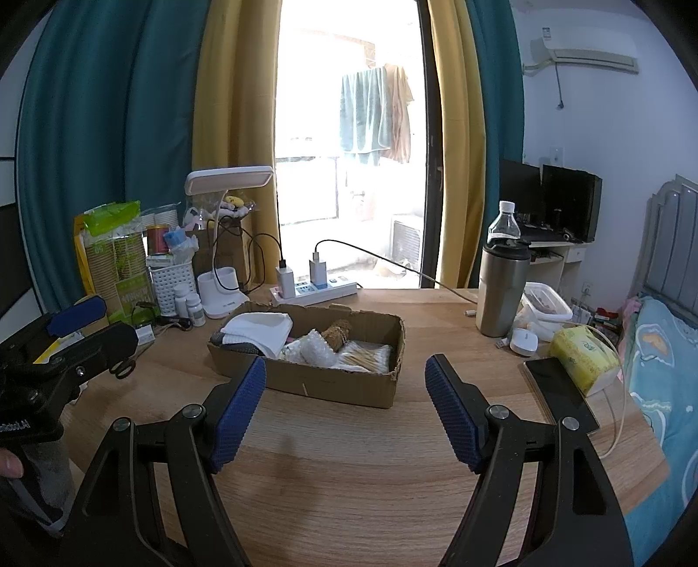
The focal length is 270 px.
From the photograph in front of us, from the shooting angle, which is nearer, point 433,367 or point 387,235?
point 433,367

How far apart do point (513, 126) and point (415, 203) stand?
87.6cm

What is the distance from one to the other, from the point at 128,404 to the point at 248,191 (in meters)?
0.569

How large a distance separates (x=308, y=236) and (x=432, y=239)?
111.9 cm

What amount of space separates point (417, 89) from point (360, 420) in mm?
1915

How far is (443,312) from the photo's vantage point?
1.724 feet

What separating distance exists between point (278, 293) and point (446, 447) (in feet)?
1.437

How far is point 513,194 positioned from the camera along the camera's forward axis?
1354 millimetres

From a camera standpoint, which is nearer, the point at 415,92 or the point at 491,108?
the point at 491,108

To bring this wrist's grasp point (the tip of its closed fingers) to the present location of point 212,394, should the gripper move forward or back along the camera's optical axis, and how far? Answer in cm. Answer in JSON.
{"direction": "back", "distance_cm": 4.5}

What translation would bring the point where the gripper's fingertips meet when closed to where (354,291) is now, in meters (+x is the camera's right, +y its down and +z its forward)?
(0.021, -0.022, 0.491)

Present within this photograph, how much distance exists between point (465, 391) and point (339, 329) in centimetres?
29.3

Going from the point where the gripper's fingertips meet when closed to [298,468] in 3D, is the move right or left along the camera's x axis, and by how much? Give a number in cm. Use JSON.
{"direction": "left", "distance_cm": 5.0}

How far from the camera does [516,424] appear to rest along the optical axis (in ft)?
0.217

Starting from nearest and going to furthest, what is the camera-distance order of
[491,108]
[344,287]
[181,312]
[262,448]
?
[262,448] → [181,312] → [344,287] → [491,108]

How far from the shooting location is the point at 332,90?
156.0 centimetres

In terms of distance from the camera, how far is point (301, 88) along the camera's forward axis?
1549 mm

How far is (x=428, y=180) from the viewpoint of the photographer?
1224mm

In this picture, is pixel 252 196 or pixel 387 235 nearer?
pixel 252 196

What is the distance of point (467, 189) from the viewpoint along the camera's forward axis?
95.1 cm

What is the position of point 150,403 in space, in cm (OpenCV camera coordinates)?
(-28.7, 17.4, 29.2)

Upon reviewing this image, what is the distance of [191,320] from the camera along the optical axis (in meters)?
0.481

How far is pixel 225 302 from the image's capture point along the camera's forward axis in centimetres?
55.3

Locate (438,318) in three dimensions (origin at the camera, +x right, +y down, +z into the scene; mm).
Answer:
(184, 65, 504)

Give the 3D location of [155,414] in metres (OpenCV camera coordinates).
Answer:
(-0.265, 0.181, 0.276)

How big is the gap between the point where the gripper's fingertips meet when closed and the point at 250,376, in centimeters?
4.9

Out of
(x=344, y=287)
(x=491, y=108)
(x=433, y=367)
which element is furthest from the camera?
(x=491, y=108)
